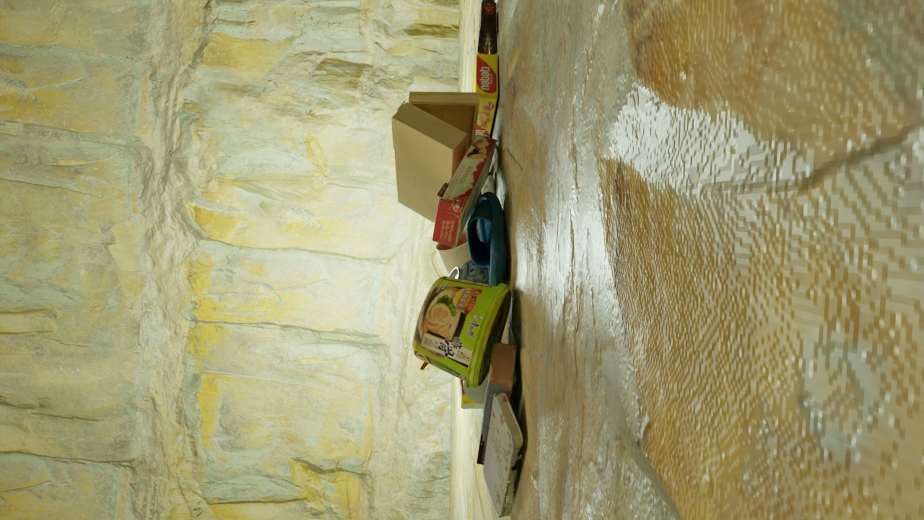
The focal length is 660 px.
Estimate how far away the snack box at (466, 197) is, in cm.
105.9
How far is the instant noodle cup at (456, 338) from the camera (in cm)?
88.9
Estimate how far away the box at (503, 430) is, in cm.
87.2
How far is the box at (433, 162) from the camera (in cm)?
120.5
